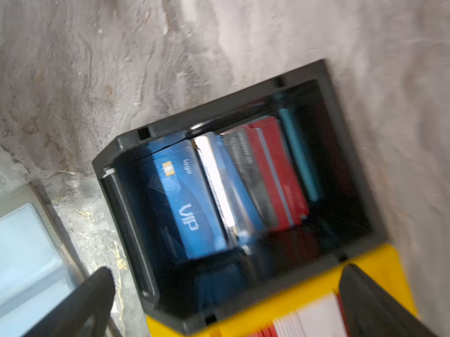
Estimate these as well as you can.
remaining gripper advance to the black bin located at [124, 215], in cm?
7.7 centimetres along the approach axis.
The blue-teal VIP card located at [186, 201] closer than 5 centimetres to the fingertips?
nope
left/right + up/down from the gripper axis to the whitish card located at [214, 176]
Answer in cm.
Shift 0.9 centimetres to the left and 2.7 centimetres down.
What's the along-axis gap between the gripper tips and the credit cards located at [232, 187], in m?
The credit cards located at [232, 187]: 0.106 metres.
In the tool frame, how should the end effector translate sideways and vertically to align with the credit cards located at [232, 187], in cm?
In the end effector's frame, pointing the fingers straight at the credit cards located at [232, 187] calls for a shift of 0.8 centimetres to the right and 3.5 centimetres down.
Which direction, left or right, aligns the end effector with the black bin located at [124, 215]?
Should be left.
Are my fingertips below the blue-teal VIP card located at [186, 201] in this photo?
Yep.
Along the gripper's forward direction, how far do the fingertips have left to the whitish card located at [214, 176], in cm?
10.9 centimetres.
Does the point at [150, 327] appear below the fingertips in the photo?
Yep.
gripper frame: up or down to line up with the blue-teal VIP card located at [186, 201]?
Go down.
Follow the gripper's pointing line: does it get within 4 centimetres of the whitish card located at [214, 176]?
yep
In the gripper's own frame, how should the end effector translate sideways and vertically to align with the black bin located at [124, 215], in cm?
The sideways and vertical offset from the gripper's axis to the black bin located at [124, 215] is 7.6 centimetres to the left and 3.8 centimetres down.
